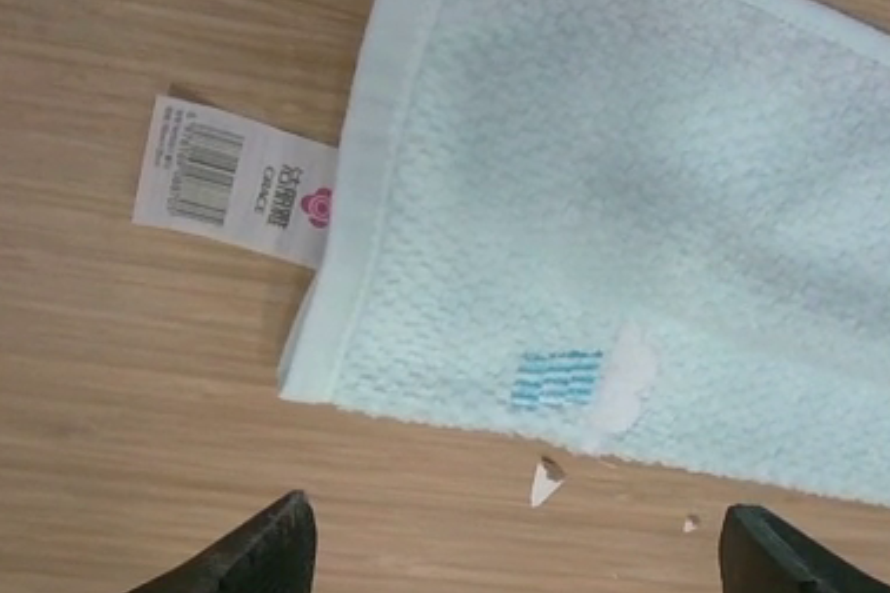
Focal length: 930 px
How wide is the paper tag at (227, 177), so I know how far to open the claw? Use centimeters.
2.9 centimeters.
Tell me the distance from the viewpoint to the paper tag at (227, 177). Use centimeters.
20.8 centimeters.
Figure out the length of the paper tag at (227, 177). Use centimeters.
4.2 centimeters.
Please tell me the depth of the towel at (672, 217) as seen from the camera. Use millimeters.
224 millimeters.
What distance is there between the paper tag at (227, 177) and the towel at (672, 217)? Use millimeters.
104 millimeters.
